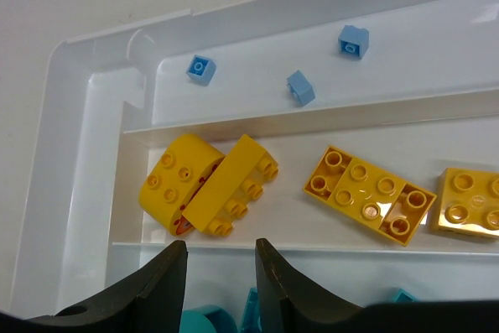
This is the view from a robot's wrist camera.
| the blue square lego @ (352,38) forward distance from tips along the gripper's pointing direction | 129 mm |
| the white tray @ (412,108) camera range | 181 mm |
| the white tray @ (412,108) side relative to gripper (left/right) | right |
